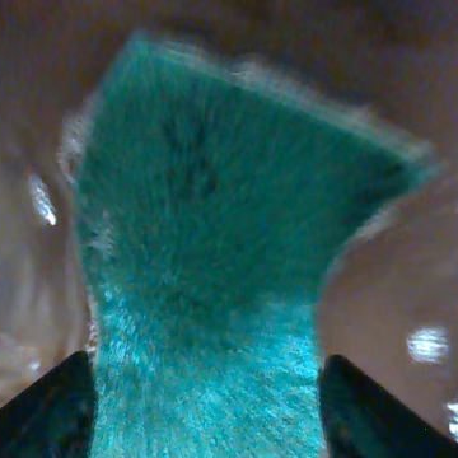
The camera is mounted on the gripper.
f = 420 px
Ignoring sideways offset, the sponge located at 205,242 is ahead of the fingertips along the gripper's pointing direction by two centimetres.
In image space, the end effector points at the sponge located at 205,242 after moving up.
